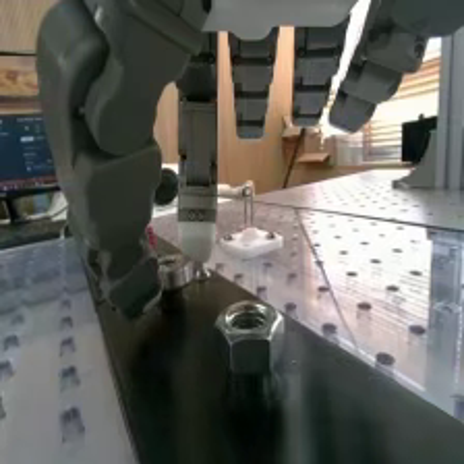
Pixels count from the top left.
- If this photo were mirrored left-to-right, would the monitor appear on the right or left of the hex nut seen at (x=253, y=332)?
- Right
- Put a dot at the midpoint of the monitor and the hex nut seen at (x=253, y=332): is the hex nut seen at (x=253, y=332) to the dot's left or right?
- Right
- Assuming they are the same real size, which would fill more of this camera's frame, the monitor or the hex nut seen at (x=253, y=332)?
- The hex nut
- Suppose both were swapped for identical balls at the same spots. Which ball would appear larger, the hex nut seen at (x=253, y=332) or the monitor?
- The hex nut
